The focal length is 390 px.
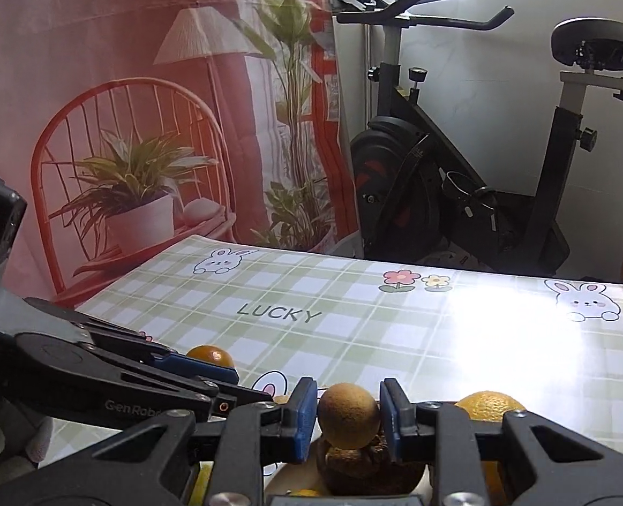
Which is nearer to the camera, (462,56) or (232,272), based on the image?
(232,272)

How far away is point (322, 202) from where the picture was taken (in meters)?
1.176

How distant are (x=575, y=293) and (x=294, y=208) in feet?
2.667

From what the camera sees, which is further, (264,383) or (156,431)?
(264,383)

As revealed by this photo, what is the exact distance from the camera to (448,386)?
0.270 m

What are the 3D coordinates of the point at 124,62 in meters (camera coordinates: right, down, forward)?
(-0.358, -0.366, 0.641)

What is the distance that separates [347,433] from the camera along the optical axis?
13.1 cm

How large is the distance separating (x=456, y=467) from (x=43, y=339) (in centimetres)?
16.0

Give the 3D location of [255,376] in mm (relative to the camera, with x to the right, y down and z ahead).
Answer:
(-48, 102, 320)

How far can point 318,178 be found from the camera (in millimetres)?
1161

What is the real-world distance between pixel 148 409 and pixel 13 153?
0.649 m

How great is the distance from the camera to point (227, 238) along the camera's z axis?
0.868 metres

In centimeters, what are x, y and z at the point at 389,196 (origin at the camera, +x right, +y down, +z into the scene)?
(24.4, -18.0, 124.1)

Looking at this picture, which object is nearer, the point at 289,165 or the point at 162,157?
the point at 162,157

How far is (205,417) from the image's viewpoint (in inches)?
6.03

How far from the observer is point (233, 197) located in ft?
2.836

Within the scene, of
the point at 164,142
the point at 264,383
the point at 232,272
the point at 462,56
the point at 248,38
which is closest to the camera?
the point at 264,383

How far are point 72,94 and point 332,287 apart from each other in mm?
583

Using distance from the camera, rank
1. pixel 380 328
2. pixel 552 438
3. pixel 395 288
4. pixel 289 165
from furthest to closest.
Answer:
pixel 289 165, pixel 395 288, pixel 380 328, pixel 552 438

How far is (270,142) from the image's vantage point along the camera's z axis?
3.112 feet

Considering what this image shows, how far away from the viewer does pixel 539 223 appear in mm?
862

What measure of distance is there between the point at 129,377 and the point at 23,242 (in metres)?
0.617

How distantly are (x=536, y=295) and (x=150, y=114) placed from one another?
709 millimetres
